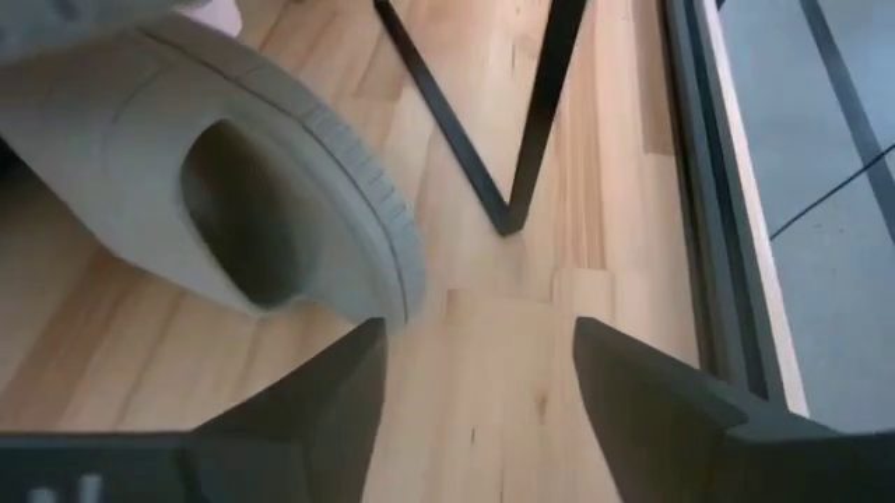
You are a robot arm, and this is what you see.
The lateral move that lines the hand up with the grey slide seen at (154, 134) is 8.7 cm left.
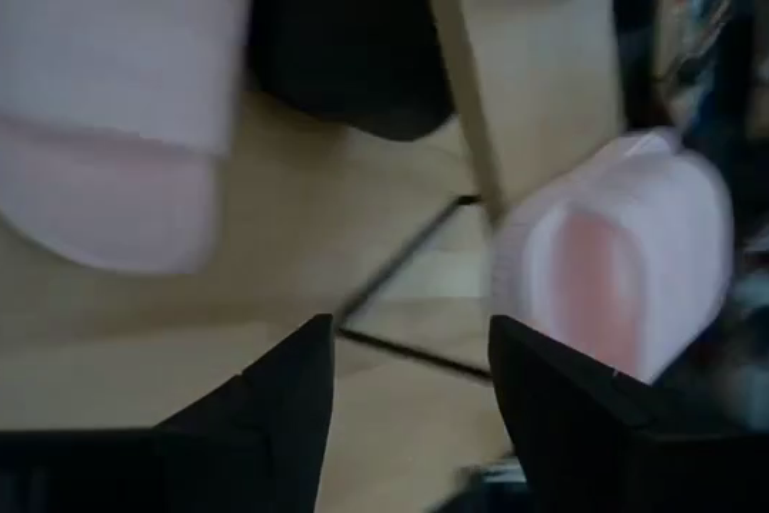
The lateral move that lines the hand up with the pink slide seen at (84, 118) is 11.8 cm left.
